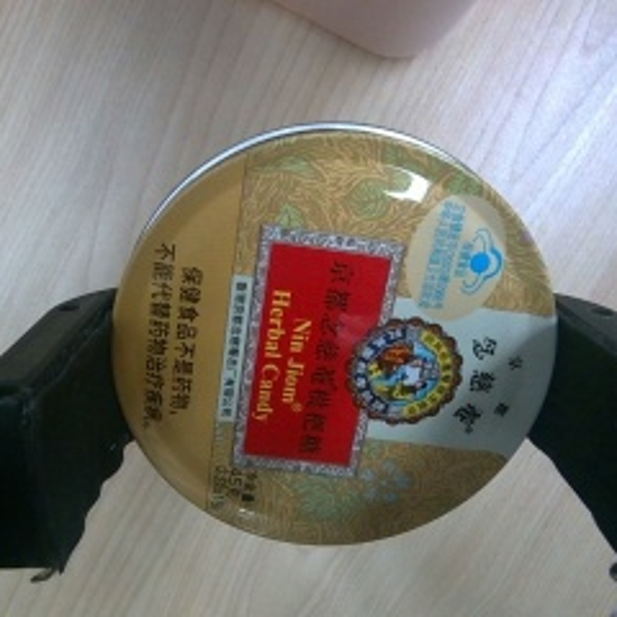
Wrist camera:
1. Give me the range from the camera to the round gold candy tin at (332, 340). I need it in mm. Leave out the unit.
85
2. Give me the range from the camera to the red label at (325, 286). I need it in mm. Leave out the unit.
82
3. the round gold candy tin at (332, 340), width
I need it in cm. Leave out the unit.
6.9
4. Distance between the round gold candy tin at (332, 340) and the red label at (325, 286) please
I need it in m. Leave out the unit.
0.009
